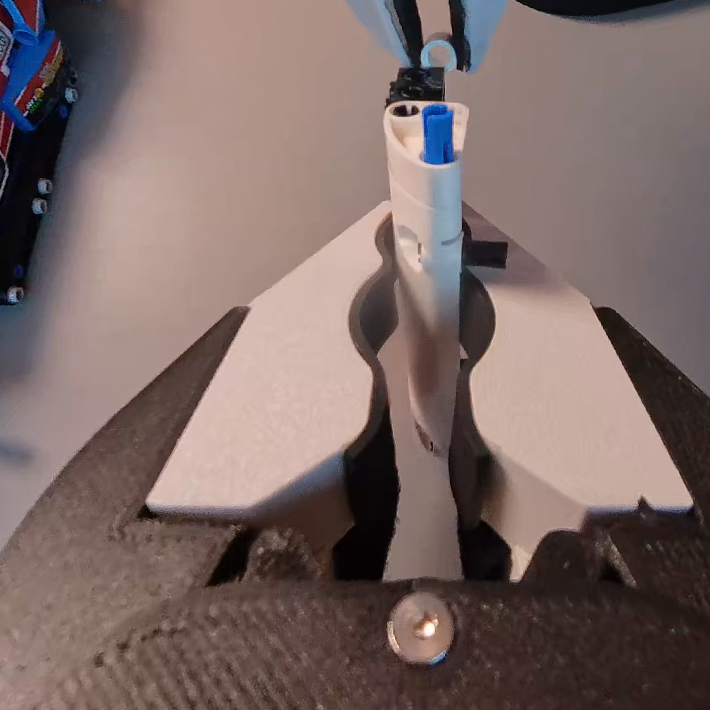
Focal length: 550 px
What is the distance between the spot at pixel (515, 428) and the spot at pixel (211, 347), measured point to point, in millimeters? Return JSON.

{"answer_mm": 48}

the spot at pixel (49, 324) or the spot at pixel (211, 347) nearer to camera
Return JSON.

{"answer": "spot at pixel (211, 347)"}

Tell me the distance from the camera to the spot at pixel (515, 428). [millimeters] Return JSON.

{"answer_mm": 75}

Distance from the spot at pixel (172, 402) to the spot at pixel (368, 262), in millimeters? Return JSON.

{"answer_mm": 42}

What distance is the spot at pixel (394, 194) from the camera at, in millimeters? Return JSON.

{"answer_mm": 92}

